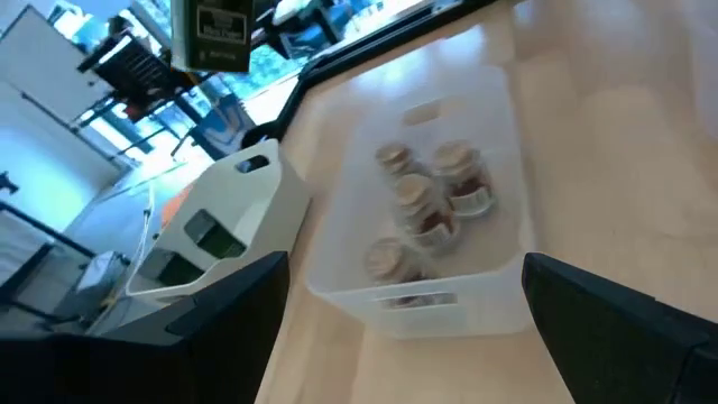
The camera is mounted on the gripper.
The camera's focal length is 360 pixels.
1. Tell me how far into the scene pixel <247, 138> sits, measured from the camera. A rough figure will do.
25in
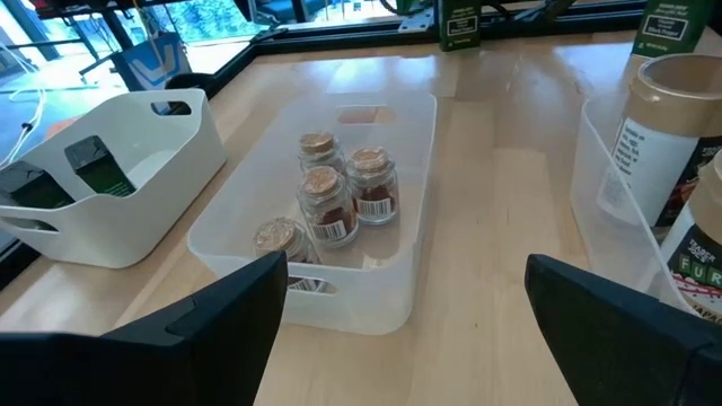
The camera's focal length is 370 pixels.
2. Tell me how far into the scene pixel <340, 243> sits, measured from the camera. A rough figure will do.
12in
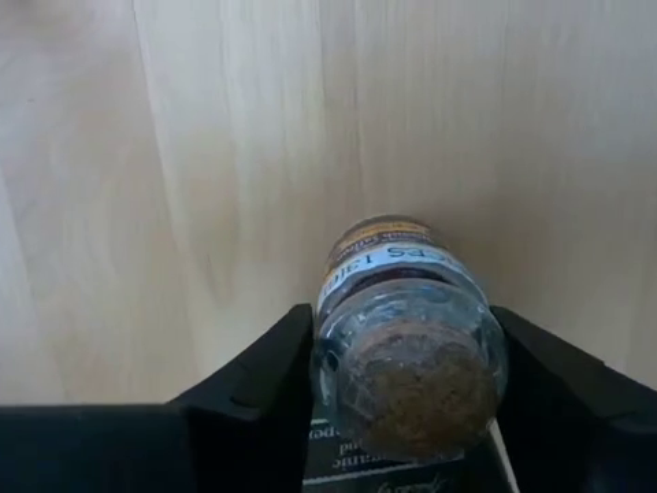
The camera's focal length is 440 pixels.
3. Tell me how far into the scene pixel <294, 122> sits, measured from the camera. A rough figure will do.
5in
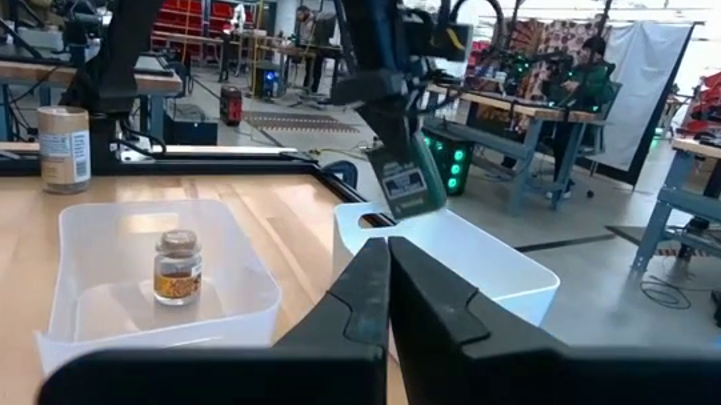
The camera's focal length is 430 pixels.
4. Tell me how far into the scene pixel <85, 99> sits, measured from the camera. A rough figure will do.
24in
